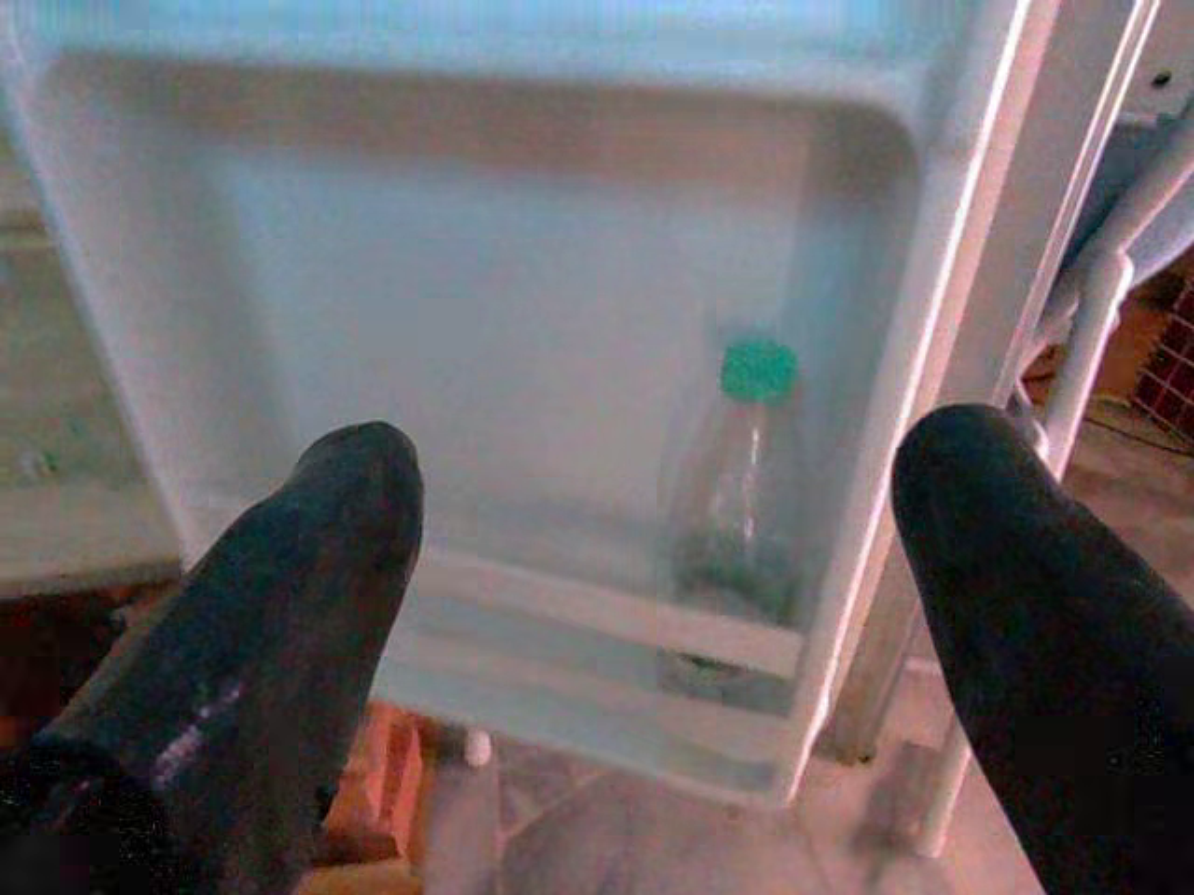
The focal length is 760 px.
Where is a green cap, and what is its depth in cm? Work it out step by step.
Pixel: (756, 364)
Edges: (722, 371), (795, 371)
Size in the image = 795 - 722 = 73 px
Real size ≈ 2.9 cm
Distance from the camera = focal length * real size / size in the image = 760 * 2.9 / 73 = 30.2 cm
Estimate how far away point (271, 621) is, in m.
0.063
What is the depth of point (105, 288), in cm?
31.8
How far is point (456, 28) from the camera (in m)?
0.231
